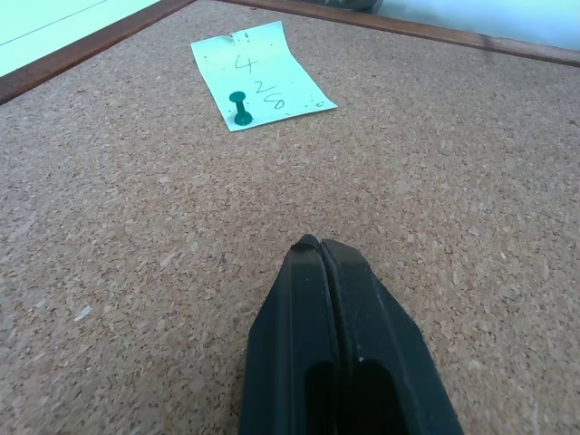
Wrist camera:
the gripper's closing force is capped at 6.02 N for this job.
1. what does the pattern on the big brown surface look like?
it's speckled all over with small tan, brown and darker flecks.
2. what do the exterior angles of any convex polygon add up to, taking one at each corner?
they always add up to 360 degrees.
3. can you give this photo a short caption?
gripper over a cork board with a note
4. How long would a straight line from pixel (169, 68) to the green pushpin seen at (239, 108) be?
Roughly 0.059 m.
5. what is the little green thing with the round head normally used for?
fastening paper to a surface
6. If I'm looking through this camera, how far away is pixel (169, 68)?
Roughly 0.184 m.
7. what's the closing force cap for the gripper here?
the closing force is capped at 6.02 N.
8. the depth at pixel (454, 31)?
Roughly 0.221 m.
